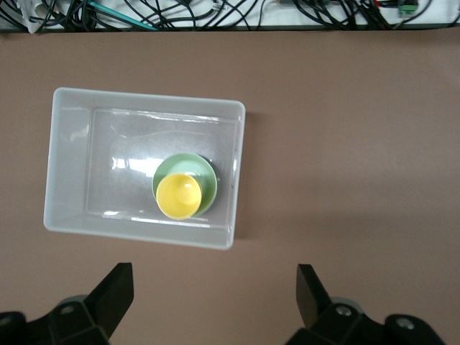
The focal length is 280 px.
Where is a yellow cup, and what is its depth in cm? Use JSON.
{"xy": [177, 190], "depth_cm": 47.0}
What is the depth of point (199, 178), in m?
0.526
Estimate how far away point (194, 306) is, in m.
0.554
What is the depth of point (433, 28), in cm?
53.6
